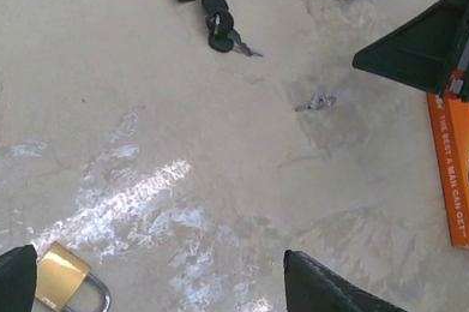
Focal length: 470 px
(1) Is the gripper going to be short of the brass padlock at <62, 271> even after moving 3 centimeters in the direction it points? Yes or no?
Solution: Yes
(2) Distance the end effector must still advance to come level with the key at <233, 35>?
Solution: 29.0 centimeters
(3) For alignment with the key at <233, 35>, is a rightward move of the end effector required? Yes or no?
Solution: Yes
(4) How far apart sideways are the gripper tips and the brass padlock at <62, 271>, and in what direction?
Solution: Left: 7.1 centimeters
